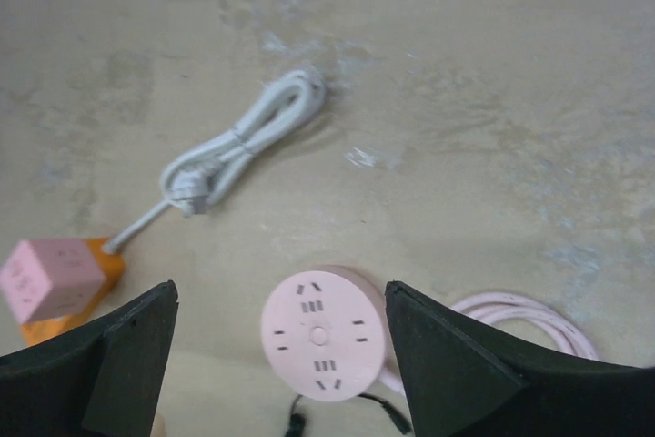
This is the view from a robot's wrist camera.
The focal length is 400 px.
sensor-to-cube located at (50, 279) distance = 13.6 in
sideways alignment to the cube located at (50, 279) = left by 8.1 in
